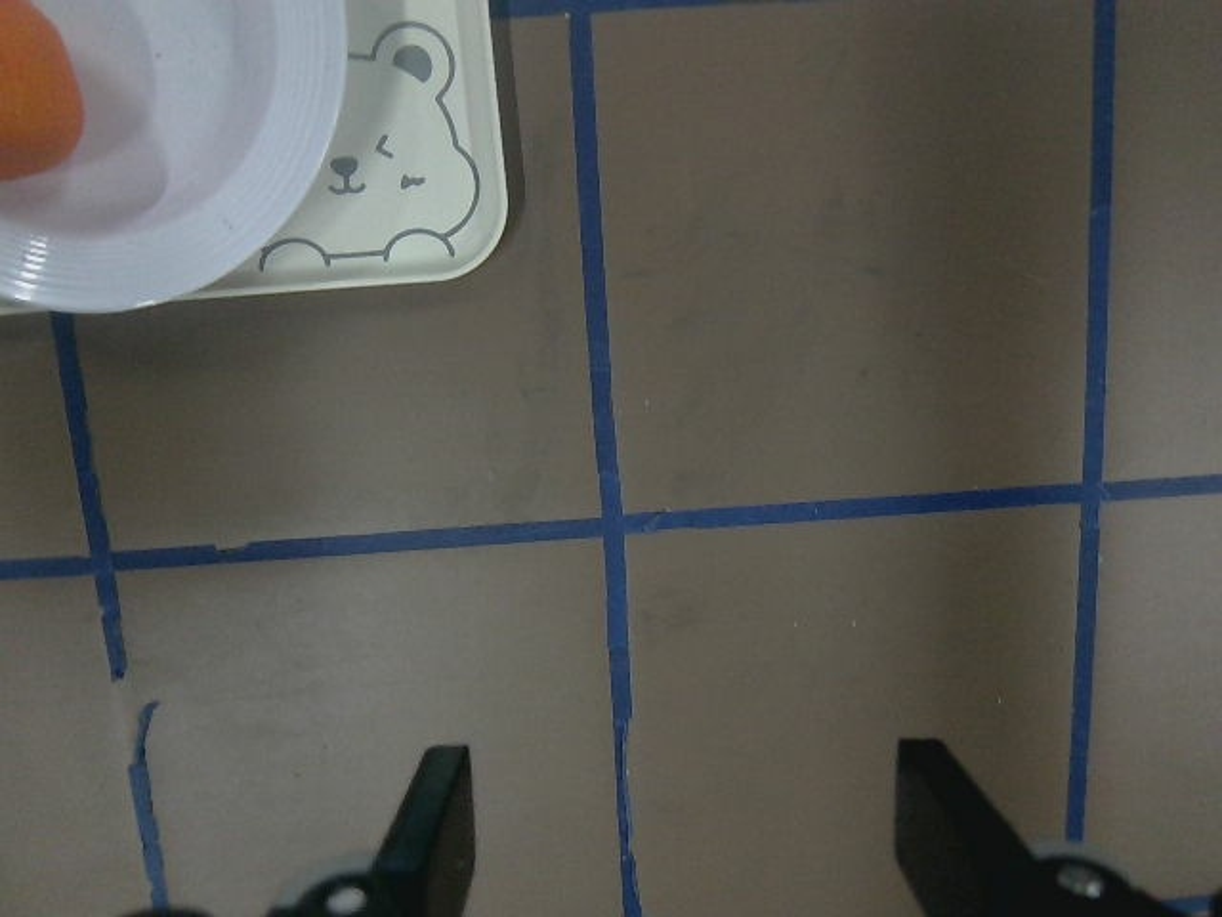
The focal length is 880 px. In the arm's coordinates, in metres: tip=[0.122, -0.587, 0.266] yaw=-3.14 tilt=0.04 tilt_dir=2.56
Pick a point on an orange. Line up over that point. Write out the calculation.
Orange: at (29, 94)
Where the gripper would land: (625, 517)
Error right in the picture ≈ -0.238 m
Error up in the picture ≈ 0.185 m
Picture right, in the arm's axes = (cos(yaw), sin(yaw)) = (cos(-3.14), sin(-3.14)) = (-1.000, -0.002)
Picture up, in the arm's axes = (-sin(yaw), cos(yaw)) = (0.002, -1.000)
Move = error right × picture right + error up × picture up = -0.238 × (-1.000, -0.002) + 0.185 × (0.002, -1.000) = (0.238, -0.185) m
New position = tip + move = (0.122, -0.587) + (0.238, -0.185) = (0.360, -0.772) m
Distance to move = √(0.238² + (-0.185)²) = 0.301 m
Lined up to begin with (within 0.02 m)? 0.301 ≥ 0.02, so no
